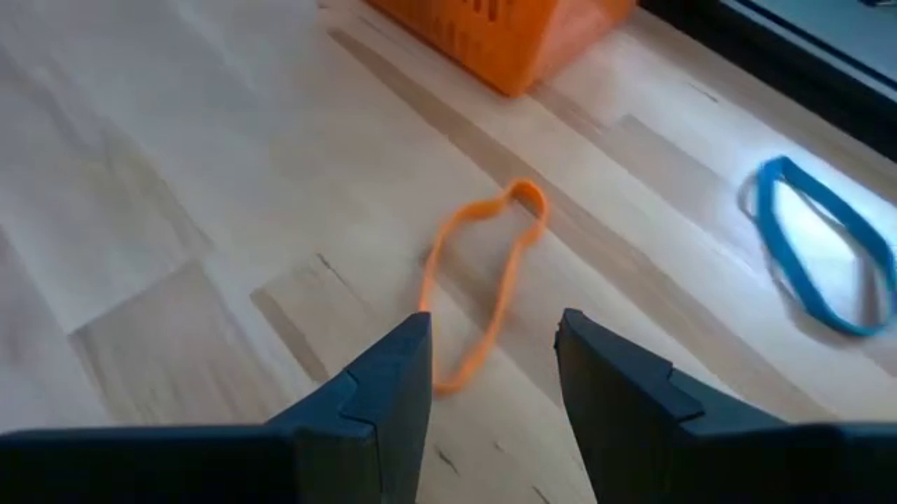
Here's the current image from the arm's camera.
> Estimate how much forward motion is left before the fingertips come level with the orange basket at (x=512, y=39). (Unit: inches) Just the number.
3.2
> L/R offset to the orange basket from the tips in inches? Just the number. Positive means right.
0.3
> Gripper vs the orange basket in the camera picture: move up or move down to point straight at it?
up
